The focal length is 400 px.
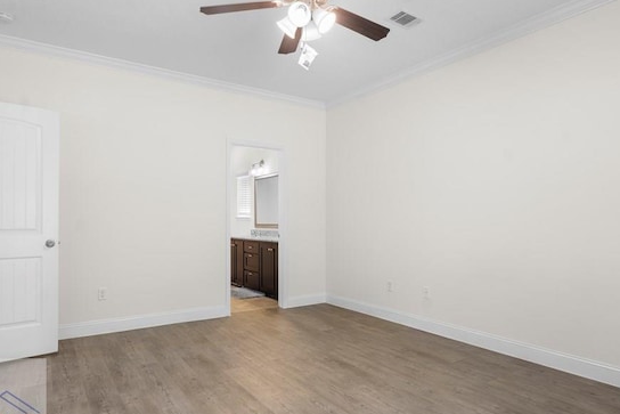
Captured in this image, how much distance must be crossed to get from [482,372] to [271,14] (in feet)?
10.9

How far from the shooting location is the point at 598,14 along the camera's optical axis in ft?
9.92

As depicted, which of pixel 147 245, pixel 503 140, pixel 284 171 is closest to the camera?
pixel 503 140

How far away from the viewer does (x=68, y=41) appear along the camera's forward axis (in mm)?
3727

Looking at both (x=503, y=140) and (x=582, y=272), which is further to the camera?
(x=503, y=140)

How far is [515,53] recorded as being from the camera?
11.6 ft

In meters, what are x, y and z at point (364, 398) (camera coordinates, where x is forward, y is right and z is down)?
(2.62, 0.36, 1.29)

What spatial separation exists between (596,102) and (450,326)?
7.64 ft

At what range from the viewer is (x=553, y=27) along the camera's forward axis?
3279mm

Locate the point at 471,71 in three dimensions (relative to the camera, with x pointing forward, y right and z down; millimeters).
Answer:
(3897, 1567, -1316)

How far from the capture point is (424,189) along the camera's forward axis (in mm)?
4331

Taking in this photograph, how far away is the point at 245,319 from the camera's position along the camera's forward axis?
15.3 ft

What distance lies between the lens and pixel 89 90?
4047mm

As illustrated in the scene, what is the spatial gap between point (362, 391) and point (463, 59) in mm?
3214

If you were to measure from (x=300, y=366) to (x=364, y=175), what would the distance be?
107 inches

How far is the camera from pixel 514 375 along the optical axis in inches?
118

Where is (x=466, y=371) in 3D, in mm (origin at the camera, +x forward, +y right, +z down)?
(3105, 1241, 1301)

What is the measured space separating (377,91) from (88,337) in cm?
423

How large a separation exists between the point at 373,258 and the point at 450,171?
4.88 ft

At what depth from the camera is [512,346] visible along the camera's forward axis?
3439 mm

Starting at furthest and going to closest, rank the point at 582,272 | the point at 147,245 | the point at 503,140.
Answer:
the point at 147,245 > the point at 503,140 > the point at 582,272

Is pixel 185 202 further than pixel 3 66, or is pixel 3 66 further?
pixel 185 202
